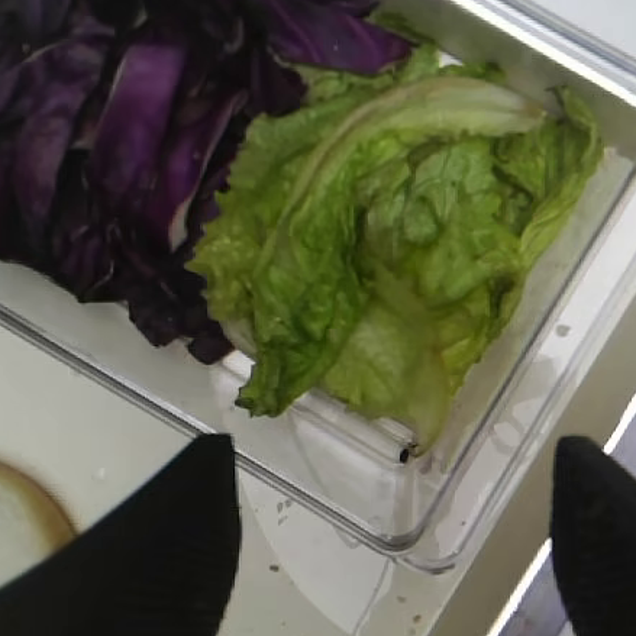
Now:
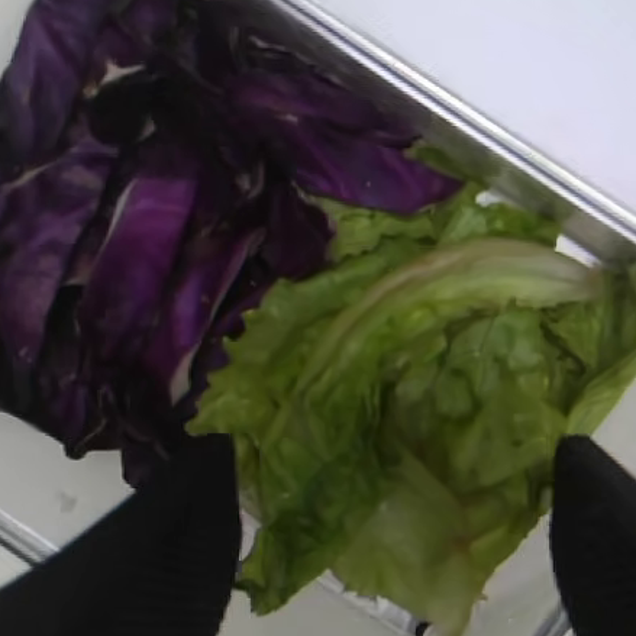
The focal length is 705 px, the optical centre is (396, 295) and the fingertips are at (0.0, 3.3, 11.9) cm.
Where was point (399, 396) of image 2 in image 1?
[371, 223]
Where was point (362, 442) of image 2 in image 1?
[342, 261]
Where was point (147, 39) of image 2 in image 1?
out of view
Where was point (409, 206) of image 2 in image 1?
[372, 66]
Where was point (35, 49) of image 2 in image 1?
out of view
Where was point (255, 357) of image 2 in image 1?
[244, 183]
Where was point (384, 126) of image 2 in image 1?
out of view
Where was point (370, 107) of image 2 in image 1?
out of view
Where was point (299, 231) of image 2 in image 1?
[276, 88]
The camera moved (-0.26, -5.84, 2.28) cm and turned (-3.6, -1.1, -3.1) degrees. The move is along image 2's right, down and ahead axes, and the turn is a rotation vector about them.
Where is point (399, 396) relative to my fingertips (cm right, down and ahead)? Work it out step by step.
In image 1: (371, 223)
Lens distortion: small
With the camera's turn undone = (371, 223) rotated by (3.6, 1.1, 3.1) degrees = (390, 177)
Shift in y = 177 - 396 = -219 px
Pixels from centre = 177 - 295 = -118 px
Depth = (focal length × move down - pixels from centre × move ahead) / shift = (705 × (-5.84) - (-118) × 2.28) / (-219) = (-4117.2 - (-269.04)) / (-219) = -3848.16 / (-219) = 17.6 cm
Right of the camera = (x - centre x) × depth / focal length = (399 - 396) × 17.6 / 705 = 0.1 cm
Down from the camera = (y - centre y) × depth / focal length = (396 - 295) × 17.6 / 705 = 2.5 cm
Offset = (right, down, depth) - fingertips = (0.1, 2.5, 17.6) - (0.0, 3.3, 11.9) = (0.1, -0.8, 5.7) cm
Between the fingers? no
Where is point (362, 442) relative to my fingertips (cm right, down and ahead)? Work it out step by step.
In image 1: (342, 261)
Lens distortion: small
With the camera's turn undone = (342, 261) rotated by (3.6, 1.1, 3.1) degrees = (358, 214)
Shift in y = 214 - 442 = -228 px
Pixels from centre = 214 - 295 = -81 px
Depth = (focal length × move down - pixels from centre × move ahead) / shift = (705 × (-5.84) - (-81) × 2.28) / (-228) = (-4117.2 - (-184.68)) / (-228) = -3932.52 / (-228) = 17.2 cm
Right of the camera = (x - centre x) × depth / focal length = (362 - 396) × 17.2 / 705 = -0.8 cm
Down from the camera = (y - centre y) × depth / focal length = (442 - 295) × 17.2 / 705 = 3.6 cm
Offset = (right, down, depth) - fingertips = (-0.8, 3.6, 17.2) - (0.0, 3.3, 11.9) = (-0.8, 0.3, 5.3) cm
Between the fingers? no
